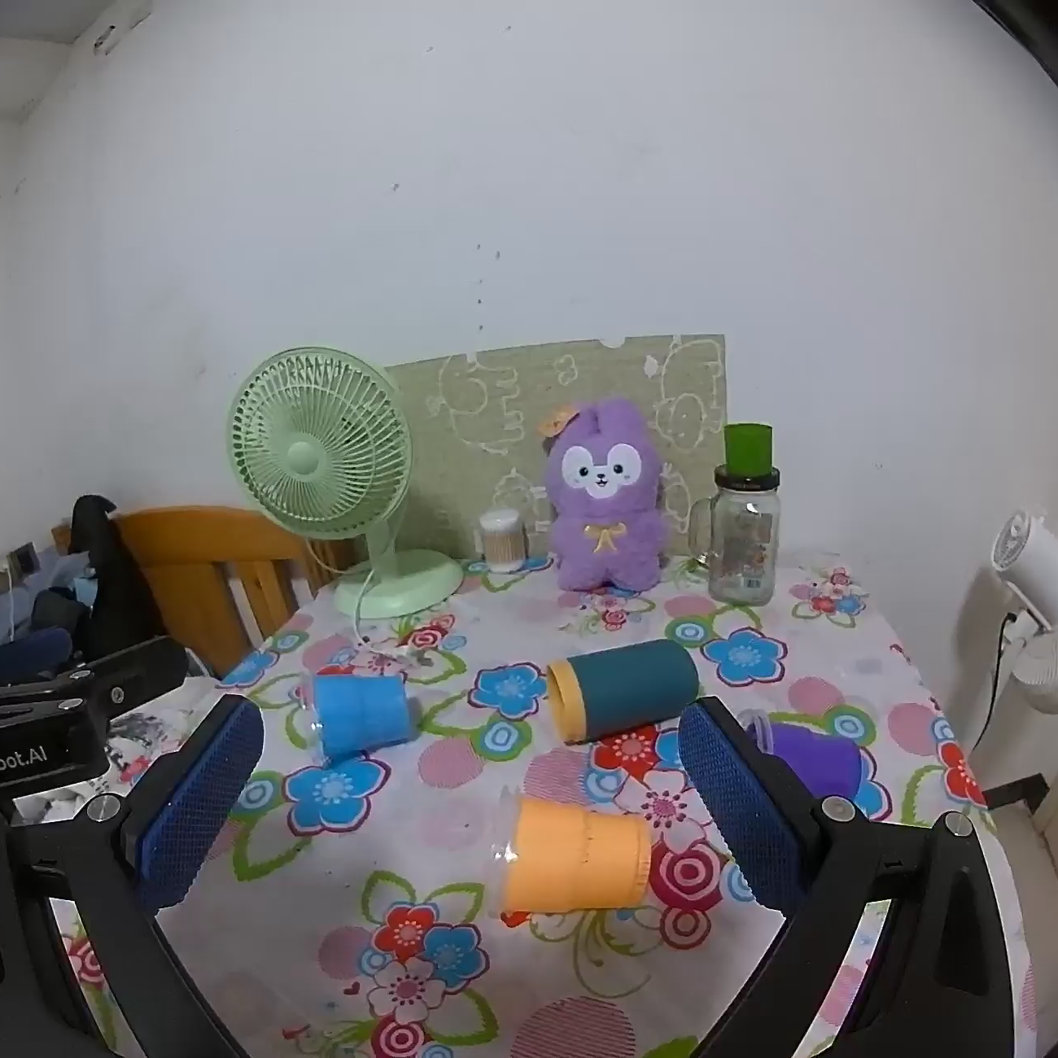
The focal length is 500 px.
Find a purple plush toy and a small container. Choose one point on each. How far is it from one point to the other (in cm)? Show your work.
Purple plush toy: pixel (602, 468), depth ≈ 54.6 cm
Small container: pixel (733, 526), depth ≈ 46.1 cm
Offset across the image ≈ 13.8 cm
Depth offset = 54.6 - 46.1 = 8.5 cm
Total distance = √(offset across the image² + depth offset²) = √(13.8² + 8.5²) = 16.2 cm
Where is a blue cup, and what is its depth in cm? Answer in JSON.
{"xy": [358, 714], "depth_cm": 35.7}
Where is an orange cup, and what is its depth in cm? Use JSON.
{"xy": [557, 857], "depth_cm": 20.7}
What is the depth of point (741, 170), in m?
0.40
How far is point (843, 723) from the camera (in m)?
0.29
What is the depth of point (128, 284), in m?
0.69
